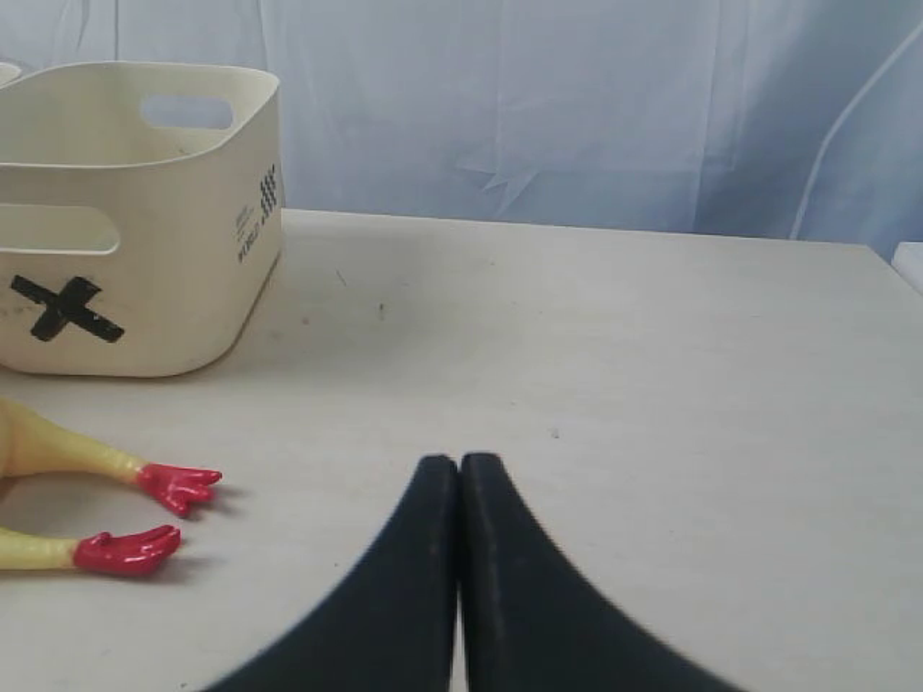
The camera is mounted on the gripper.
Centering the tool tip on the small chicken calls for a sideways translation of 21.2cm left.
The small chicken appears at a camera distance of 36.5cm.
